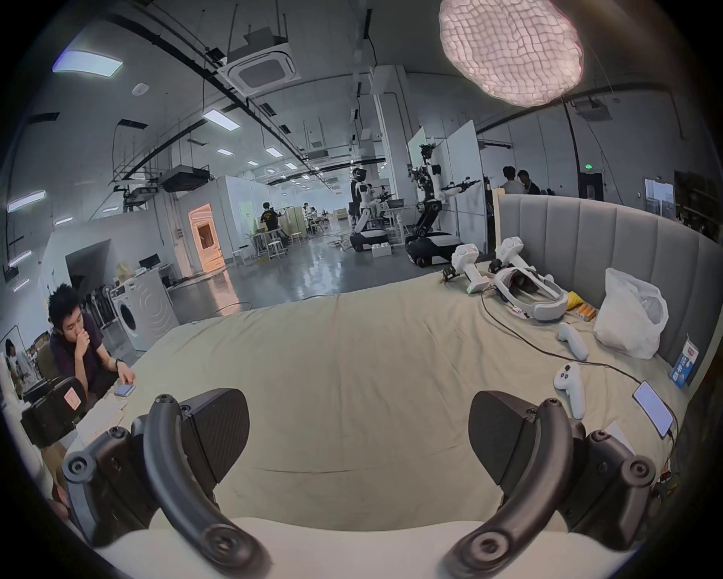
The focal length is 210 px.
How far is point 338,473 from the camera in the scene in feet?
0.87

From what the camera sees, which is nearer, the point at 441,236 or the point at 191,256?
the point at 441,236

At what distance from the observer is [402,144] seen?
4.85 m

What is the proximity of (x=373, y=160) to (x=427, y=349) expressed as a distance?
7.08m

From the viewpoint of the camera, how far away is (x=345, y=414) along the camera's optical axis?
0.38 metres

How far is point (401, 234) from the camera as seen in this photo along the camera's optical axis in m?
3.72

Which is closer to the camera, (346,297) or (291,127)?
(346,297)

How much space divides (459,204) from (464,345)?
3104 millimetres

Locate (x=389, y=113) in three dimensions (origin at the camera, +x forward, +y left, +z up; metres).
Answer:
(4.499, -0.739, 4.777)

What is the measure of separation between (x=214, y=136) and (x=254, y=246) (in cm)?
387.9

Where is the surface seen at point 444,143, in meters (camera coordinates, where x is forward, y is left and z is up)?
(2.766, -1.333, 2.360)

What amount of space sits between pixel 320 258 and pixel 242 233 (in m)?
3.70

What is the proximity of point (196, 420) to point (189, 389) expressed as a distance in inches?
26.79

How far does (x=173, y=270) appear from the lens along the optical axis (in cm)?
519.1

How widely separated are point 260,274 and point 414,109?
5.88 meters

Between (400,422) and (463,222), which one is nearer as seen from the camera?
(400,422)

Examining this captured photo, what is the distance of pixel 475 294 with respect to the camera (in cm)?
74.4

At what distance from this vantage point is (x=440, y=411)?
348 millimetres

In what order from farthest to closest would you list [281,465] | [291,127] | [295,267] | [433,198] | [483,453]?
[291,127]
[295,267]
[433,198]
[281,465]
[483,453]

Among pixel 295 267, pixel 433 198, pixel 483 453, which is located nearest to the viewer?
pixel 483 453

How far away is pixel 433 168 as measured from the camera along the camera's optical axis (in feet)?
6.88

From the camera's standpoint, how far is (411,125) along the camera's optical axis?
15.223 ft

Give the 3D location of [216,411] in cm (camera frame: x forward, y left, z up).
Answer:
(6.5, 5.9, -4.9)
